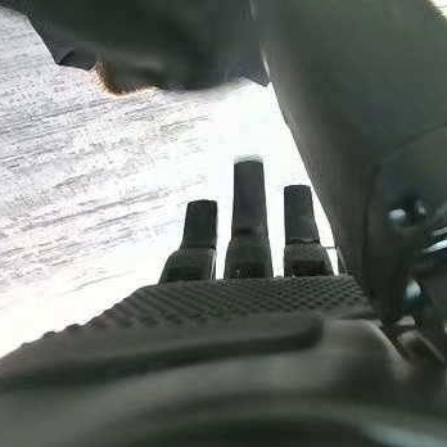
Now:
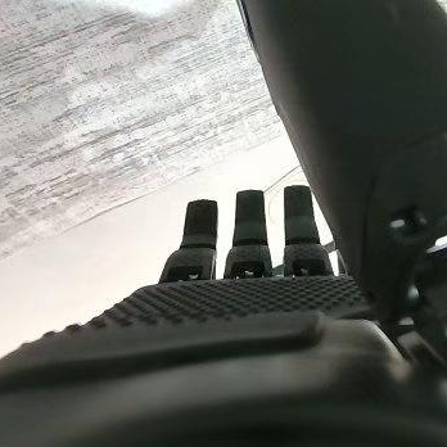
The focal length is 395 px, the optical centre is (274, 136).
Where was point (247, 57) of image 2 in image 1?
[259, 142]
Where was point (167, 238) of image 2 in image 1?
hidden
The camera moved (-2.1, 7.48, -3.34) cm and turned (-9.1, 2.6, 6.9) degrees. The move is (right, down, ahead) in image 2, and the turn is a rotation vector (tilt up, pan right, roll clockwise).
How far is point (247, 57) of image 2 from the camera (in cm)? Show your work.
Match in image 1: (259, 142)
Lens distortion: small
Corrected for the turn = (259, 142) rotated by (9.1, -2.6, -6.9) degrees = (238, 82)
Disparity in y = 82 − 57 = 25 px
Pixels from centre = 82 − 136 = -54 px
Depth = (focal length × move down − pixels from centre × move ahead) / disparity = (395 × 7.48 − (-54) × (-3.34)) / 25 = (2954.6 − 180.36) / 25 = 2774.24 / 25 = 111.0 cm
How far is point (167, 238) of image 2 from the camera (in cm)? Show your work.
Match in image 1: hidden, so can't triangulate
Depth ≈ 154.3 cm
